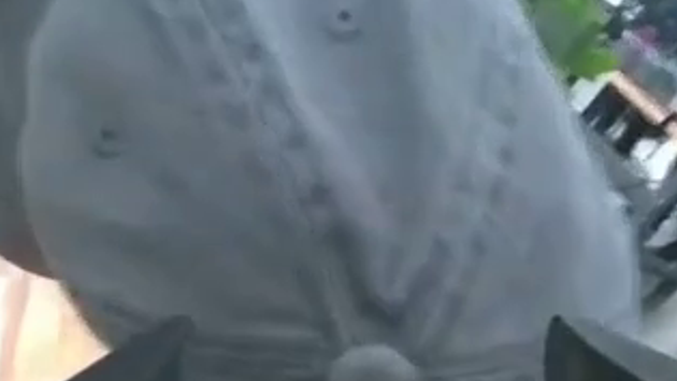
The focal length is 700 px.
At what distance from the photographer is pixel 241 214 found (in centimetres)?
14.9

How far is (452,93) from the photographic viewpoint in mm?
155

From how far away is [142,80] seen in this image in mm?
151

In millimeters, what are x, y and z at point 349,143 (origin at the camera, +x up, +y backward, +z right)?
(10, -150, 2)

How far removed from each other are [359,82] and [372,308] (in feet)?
0.161

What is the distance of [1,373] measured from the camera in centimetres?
48.5

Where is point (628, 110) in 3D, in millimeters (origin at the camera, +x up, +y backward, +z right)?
(370, -3397, 1363)

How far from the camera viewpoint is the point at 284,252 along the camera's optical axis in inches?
5.85

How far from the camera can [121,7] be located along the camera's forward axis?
0.153 meters

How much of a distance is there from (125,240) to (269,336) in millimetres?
39

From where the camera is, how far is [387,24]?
0.505 feet

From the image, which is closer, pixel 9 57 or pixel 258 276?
pixel 258 276

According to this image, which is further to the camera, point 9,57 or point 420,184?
point 9,57

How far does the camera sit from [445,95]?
154 millimetres

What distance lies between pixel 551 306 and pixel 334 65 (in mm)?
73

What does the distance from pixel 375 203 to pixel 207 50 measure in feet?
0.158

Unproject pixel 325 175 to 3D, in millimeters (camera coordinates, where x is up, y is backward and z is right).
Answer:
(3, -146, -3)

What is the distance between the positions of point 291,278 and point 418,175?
0.115 feet

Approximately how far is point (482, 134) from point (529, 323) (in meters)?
0.044

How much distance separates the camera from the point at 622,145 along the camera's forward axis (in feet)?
11.137
